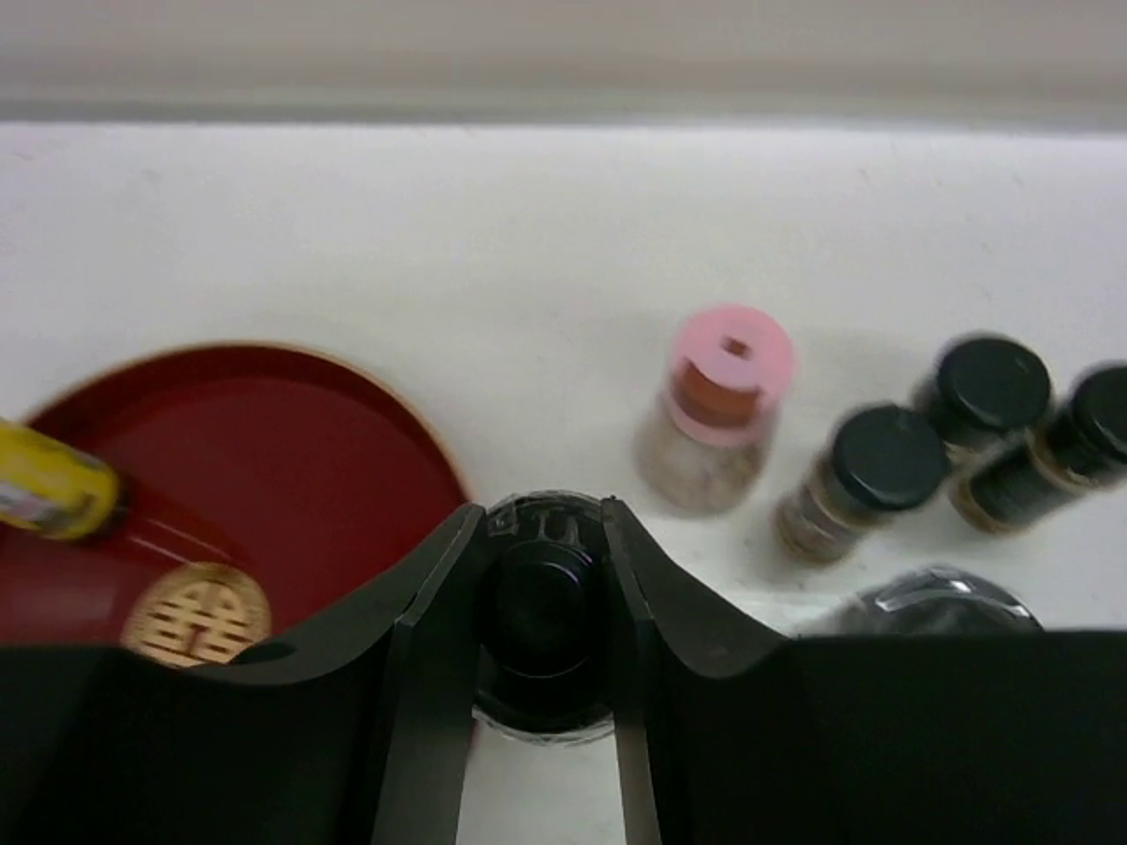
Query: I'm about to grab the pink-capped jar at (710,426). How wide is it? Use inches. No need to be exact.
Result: 2 in
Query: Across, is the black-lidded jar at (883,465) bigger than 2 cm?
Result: yes
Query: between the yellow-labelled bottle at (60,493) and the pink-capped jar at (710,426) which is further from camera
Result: the yellow-labelled bottle
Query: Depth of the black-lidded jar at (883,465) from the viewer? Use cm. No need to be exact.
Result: 24 cm
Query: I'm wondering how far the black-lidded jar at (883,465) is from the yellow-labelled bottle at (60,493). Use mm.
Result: 353 mm
